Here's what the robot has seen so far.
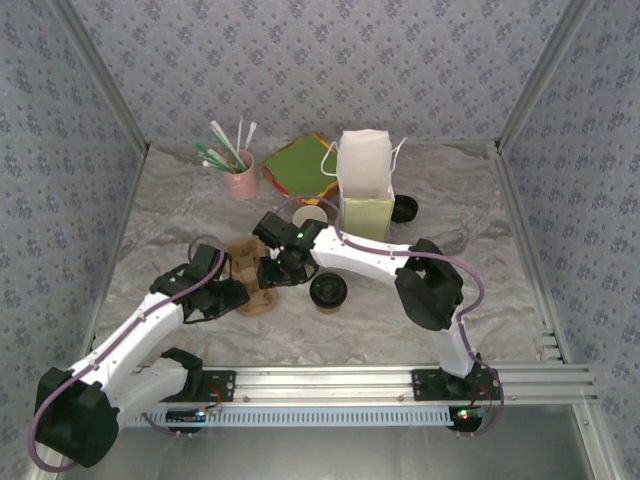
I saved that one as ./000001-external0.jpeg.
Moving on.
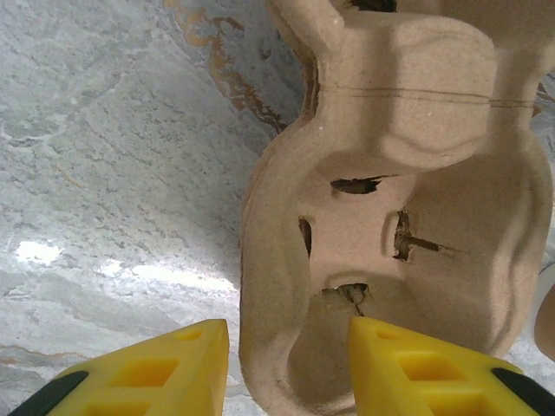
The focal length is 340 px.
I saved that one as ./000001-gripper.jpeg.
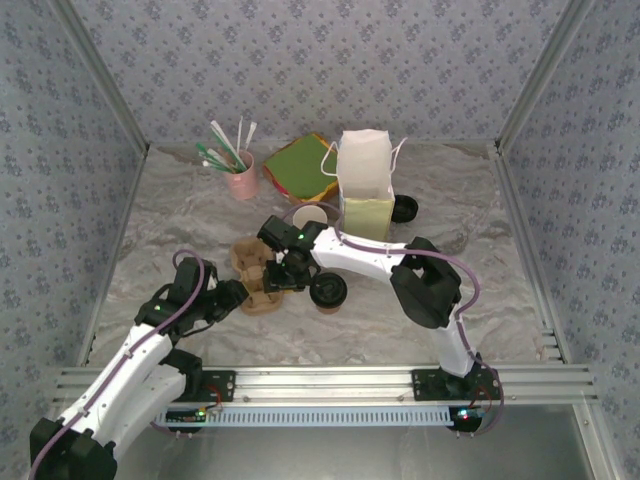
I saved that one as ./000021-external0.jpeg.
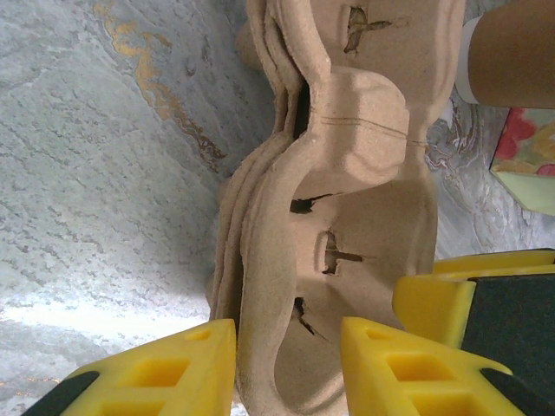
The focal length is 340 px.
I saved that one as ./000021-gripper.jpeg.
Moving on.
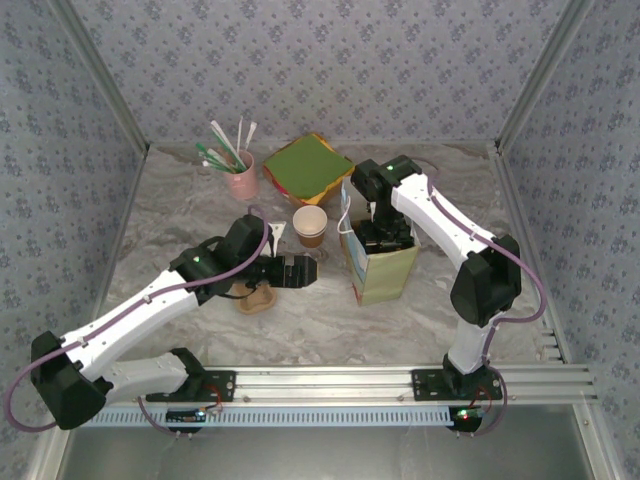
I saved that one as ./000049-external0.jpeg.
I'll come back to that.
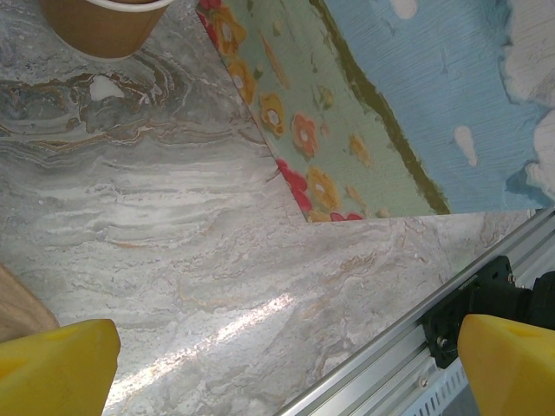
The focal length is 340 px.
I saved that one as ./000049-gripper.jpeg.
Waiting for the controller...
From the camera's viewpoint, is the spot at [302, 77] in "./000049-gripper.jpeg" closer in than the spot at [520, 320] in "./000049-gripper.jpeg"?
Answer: yes
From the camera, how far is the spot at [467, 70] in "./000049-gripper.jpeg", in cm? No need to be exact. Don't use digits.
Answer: fifteen centimetres
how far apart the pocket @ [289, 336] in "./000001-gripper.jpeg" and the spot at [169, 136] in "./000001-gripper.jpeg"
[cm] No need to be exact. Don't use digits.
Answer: eight centimetres
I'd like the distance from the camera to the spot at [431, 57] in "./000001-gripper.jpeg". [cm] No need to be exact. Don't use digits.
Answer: nine centimetres
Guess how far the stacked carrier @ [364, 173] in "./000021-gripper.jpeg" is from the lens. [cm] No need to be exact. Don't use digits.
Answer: eleven centimetres
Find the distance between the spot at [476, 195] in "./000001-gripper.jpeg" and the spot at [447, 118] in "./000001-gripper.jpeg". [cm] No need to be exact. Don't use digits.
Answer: five centimetres
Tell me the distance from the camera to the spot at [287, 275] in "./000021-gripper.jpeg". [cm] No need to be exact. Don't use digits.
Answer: nine centimetres
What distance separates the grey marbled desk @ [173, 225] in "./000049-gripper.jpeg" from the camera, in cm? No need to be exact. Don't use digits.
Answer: twenty-six centimetres
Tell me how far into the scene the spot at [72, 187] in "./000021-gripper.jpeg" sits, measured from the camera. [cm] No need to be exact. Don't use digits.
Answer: twelve centimetres
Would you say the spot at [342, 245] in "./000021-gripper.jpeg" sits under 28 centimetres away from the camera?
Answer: yes
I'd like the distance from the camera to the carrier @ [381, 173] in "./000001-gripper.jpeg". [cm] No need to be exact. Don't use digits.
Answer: eleven centimetres
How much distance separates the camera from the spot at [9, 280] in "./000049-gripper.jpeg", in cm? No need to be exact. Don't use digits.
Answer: seventeen centimetres
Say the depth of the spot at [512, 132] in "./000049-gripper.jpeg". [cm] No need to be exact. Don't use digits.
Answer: fifteen centimetres
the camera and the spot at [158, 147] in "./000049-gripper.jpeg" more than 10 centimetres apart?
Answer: yes
